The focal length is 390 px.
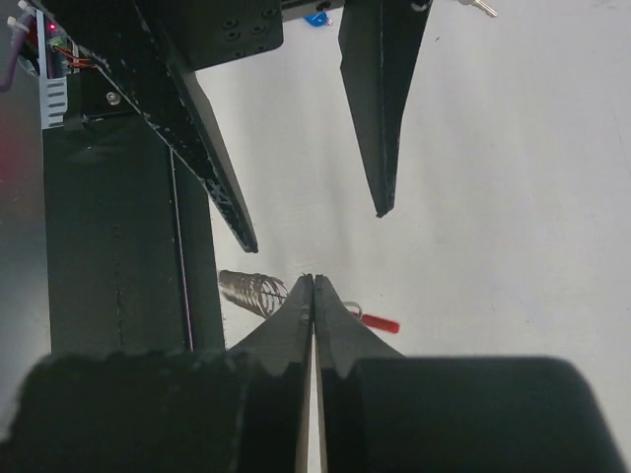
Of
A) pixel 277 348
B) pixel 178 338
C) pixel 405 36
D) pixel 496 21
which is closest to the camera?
pixel 277 348

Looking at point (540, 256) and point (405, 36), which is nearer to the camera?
point (405, 36)

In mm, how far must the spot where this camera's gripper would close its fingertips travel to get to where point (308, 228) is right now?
242

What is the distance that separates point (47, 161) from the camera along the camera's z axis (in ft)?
1.290

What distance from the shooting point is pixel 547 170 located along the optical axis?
40.2 cm

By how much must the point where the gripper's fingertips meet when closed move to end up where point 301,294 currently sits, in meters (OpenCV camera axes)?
(-0.003, -0.001, -0.028)

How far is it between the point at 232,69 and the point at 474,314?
1.183 ft

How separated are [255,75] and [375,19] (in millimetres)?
334

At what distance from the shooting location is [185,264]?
1.260 feet

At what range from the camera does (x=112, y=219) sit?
38.6 centimetres

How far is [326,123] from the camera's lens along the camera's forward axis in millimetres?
406

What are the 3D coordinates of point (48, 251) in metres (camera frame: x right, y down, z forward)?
(-0.267, 0.010, 0.380)

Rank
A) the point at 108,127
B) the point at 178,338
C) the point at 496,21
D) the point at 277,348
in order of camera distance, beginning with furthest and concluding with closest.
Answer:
1. the point at 496,21
2. the point at 108,127
3. the point at 178,338
4. the point at 277,348

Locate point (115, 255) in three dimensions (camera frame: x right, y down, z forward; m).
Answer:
(-0.200, 0.014, 0.381)

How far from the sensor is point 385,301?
1.248 feet

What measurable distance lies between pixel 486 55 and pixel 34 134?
0.495 m

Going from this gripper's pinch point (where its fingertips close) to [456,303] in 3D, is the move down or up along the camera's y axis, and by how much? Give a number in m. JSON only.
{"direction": "down", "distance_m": 0.043}

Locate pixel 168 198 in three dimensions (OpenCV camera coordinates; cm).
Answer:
(-15.1, -4.4, 39.1)

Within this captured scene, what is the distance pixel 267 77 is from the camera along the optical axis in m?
0.414

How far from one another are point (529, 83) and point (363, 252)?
0.866 feet

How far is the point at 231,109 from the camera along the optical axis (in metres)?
0.407

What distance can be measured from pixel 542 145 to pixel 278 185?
0.284 m

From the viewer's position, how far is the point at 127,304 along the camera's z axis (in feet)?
1.228

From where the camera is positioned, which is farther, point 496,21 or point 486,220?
point 496,21

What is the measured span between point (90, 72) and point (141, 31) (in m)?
0.386

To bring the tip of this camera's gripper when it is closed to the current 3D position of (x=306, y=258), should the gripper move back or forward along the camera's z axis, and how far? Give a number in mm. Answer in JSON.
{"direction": "forward", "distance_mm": 236}

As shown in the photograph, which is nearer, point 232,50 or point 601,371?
point 232,50
